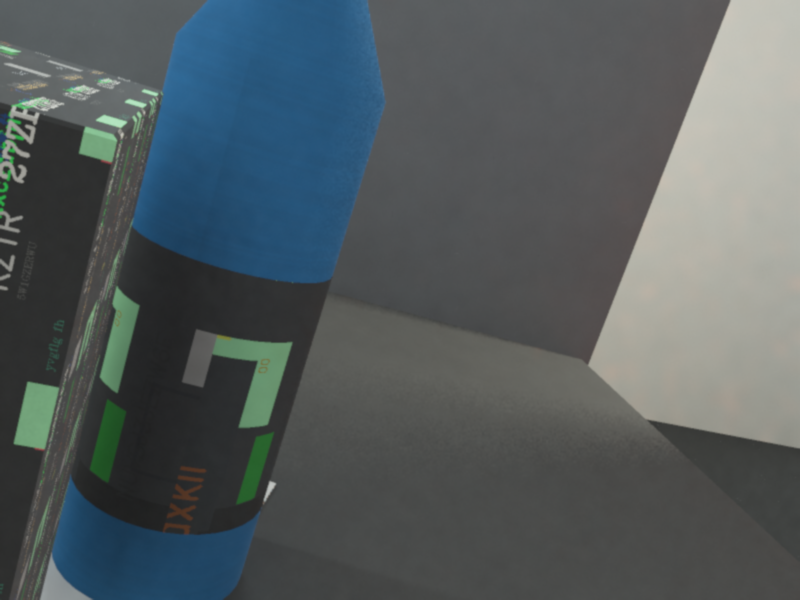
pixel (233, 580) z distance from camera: 36.7 cm
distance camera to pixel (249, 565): 39.8 cm
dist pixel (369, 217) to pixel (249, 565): 62.3 cm
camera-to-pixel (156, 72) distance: 89.3 cm
